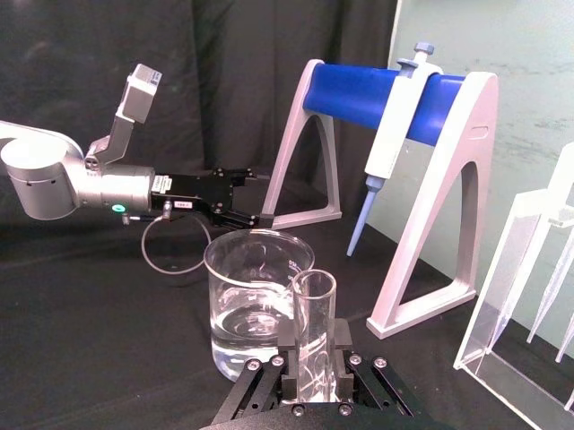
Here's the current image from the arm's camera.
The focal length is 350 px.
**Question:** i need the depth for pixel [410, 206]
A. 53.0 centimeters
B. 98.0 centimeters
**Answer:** B

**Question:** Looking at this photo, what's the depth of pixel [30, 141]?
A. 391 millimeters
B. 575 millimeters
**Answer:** A

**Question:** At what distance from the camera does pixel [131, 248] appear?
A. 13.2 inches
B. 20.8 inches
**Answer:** B

